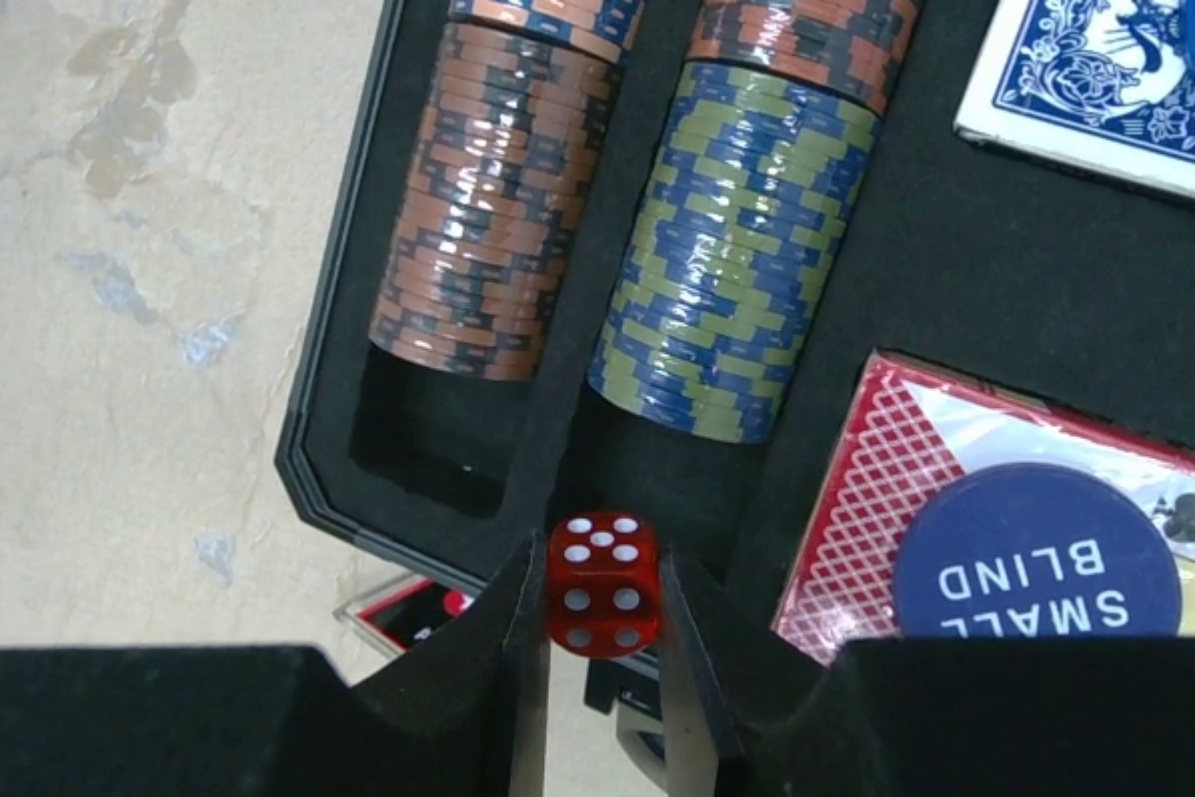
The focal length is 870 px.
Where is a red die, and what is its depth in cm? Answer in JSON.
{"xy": [601, 561], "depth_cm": 12.9}
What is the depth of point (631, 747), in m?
0.231
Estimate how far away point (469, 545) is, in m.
0.199
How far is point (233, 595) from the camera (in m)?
0.284
